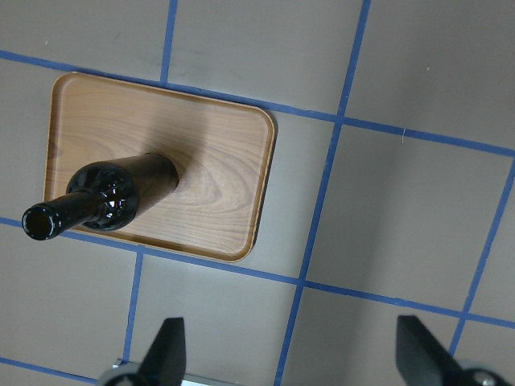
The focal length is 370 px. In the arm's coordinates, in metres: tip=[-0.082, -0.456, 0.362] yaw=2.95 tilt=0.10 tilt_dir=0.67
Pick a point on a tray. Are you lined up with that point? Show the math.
Tray: pixel (219, 142)
Going straight down, the gripper lands at: (286, 187)
Error right in the picture ≈ -0.092 m
Error up in the picture ≈ 0.062 m
Picture right, in the arm's axes = (cos(yaw), sin(yaw)) = (cos(2.95), sin(2.95)) = (-0.982, 0.190)
Picture up, in the arm's axes = (-sin(yaw), cos(yaw)) = (-0.190, -0.982)
Move = error right × picture right + error up × picture up = -0.092 × (-0.982, 0.190) + 0.062 × (-0.190, -0.982) = (0.079, -0.078) m
Goal = tip + move = (-0.082, -0.456) + (0.079, -0.078) = (-0.003, -0.534) m
Distance to move = √(0.079² + (-0.078)²) = 0.111 m
Lined up (within 0.02 m)? 0.111 ≥ 0.02, so no
